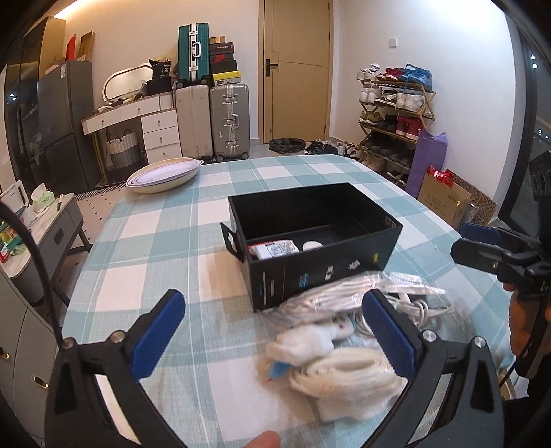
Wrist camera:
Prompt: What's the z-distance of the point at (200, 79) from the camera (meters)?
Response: 1.44 meters

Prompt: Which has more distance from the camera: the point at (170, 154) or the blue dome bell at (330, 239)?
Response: I don't see the blue dome bell anywhere in the frame.

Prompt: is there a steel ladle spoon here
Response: no

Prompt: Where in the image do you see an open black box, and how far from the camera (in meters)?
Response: (320, 272), 0.20 meters

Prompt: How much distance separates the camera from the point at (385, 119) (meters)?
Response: 1.42 meters

